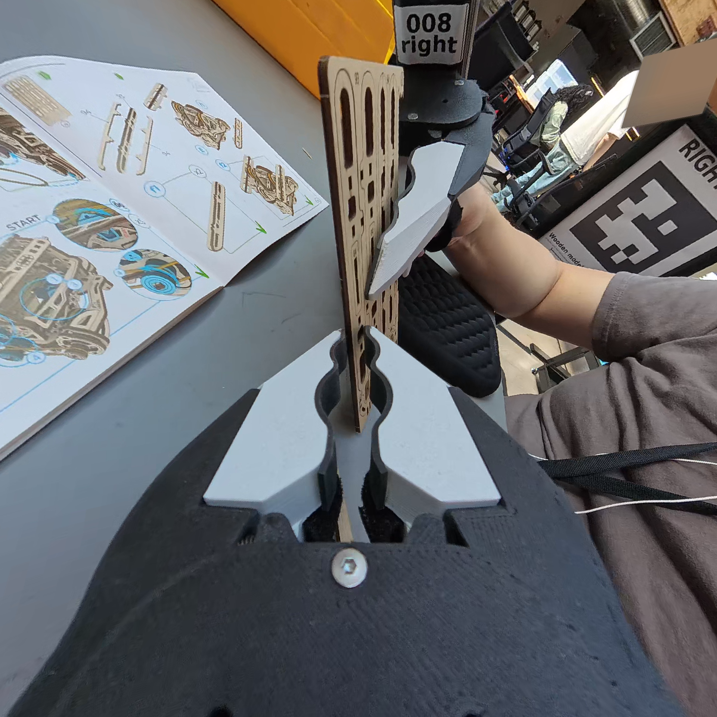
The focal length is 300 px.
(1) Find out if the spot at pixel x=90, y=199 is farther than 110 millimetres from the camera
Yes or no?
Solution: yes
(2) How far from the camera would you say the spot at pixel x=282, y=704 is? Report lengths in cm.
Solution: 3.8
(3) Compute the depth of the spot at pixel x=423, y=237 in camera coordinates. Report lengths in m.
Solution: 0.148
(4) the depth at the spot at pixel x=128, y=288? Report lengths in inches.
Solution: 5.4
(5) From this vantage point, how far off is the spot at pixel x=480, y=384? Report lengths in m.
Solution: 0.272
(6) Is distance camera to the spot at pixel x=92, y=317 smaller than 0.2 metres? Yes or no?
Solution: yes
